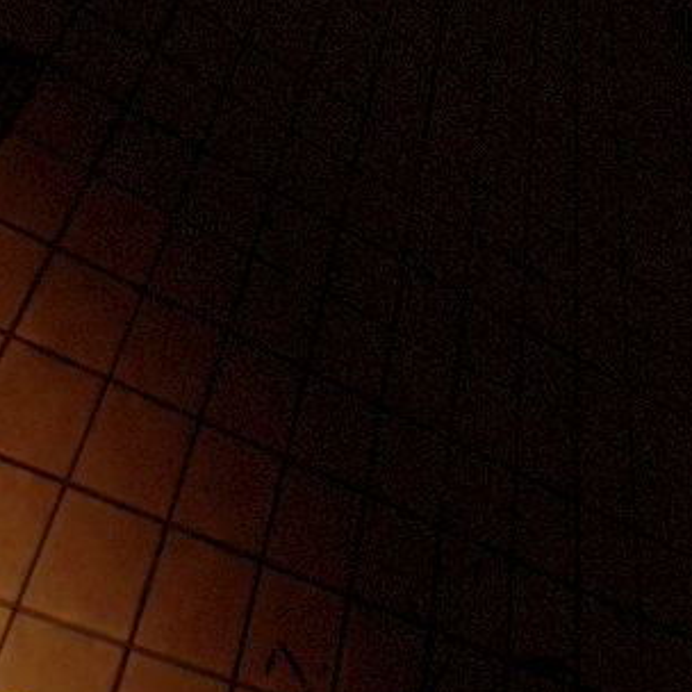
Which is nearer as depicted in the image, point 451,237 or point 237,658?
point 237,658

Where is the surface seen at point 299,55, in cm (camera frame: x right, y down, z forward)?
(-19, -118, 280)

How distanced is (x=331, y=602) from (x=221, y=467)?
477mm

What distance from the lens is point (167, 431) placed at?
201cm

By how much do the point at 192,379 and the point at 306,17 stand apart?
170 centimetres

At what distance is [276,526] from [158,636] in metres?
0.43

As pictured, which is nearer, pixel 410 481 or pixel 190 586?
pixel 190 586

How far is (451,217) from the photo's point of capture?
2.98m

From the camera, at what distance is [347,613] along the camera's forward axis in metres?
2.17

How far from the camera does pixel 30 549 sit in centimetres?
173

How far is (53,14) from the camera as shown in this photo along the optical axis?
2.20m

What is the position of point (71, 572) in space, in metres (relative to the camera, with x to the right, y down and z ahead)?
(-0.67, 0.53, 1.77)

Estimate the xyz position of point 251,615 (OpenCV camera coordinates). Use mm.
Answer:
(-263, 687, 2000)

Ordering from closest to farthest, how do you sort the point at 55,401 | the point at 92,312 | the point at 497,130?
the point at 55,401 < the point at 92,312 < the point at 497,130

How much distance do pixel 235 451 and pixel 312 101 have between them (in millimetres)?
1425

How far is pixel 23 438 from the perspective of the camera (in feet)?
5.85

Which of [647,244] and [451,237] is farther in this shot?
[647,244]

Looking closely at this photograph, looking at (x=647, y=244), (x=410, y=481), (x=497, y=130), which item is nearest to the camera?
(x=410, y=481)

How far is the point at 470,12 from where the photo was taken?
3601 mm

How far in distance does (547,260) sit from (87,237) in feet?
6.58

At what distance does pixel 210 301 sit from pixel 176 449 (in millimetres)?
469

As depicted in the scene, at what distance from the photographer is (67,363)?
74.8 inches

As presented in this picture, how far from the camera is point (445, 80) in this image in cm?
328
